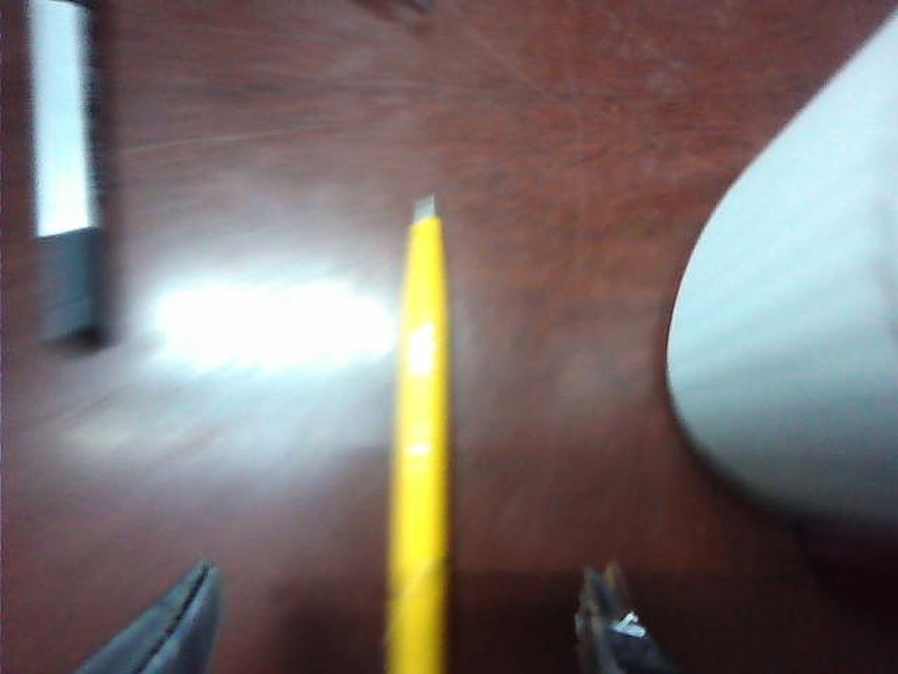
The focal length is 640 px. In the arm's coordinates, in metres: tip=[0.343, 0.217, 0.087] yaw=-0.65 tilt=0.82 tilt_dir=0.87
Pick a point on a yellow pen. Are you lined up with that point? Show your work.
Yellow pen: pixel (418, 437)
Going straight down, the gripper lands at: (404, 567)
Offset right in the image ~ 0.003 m
Offset up in the image ~ 0.025 m
Image right, in the arm's axes = (cos(yaw), sin(yaw)) = (cos(-0.65), sin(-0.65)) = (0.796, -0.605)
Image up, in the arm's axes = (-sin(yaw), cos(yaw)) = (0.605, 0.796)
Move = offset right * image right + offset up * image up = 0.003 * (0.796, -0.605) + 0.025 * (0.605, 0.796) = (0.018, 0.018) m
Target = tip + move = (0.343, 0.217) + (0.018, 0.018) = (0.361, 0.235) m
Length of the move = sqrt(0.018**2 + 0.018**2) = 0.025 m
Lined up (within 0.02 m)? 0.025 >= 0.02, so no
